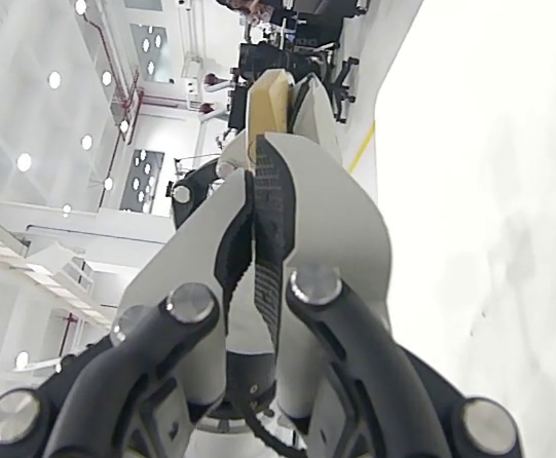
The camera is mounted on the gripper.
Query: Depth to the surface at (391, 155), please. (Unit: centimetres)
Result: 58 centimetres
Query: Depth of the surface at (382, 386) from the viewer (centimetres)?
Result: 7 centimetres
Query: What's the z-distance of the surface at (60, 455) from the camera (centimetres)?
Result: 6 centimetres
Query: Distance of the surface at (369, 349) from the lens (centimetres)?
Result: 8 centimetres
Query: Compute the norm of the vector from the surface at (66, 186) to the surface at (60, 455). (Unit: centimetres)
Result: 588 centimetres
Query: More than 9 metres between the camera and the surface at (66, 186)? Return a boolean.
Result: false
